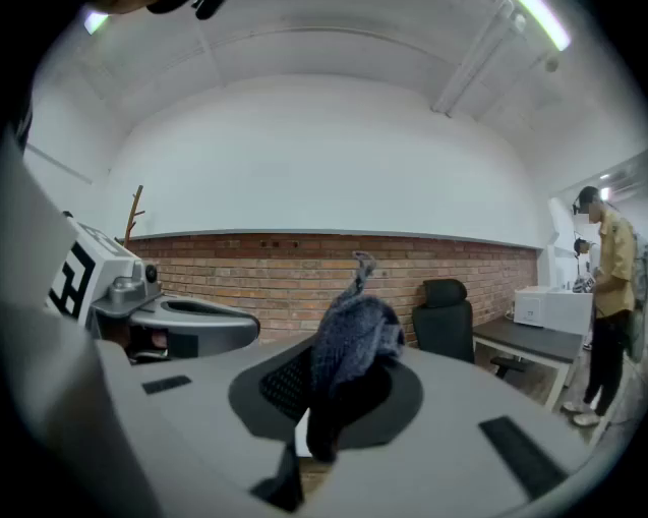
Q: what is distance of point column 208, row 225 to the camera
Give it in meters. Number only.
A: 0.75
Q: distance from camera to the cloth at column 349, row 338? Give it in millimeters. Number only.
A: 68
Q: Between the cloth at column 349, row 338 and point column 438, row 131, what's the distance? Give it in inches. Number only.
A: 68
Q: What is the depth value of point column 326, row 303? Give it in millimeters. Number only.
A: 859
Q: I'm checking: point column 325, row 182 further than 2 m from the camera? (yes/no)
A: No.
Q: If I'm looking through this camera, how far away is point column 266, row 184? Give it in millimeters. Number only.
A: 779
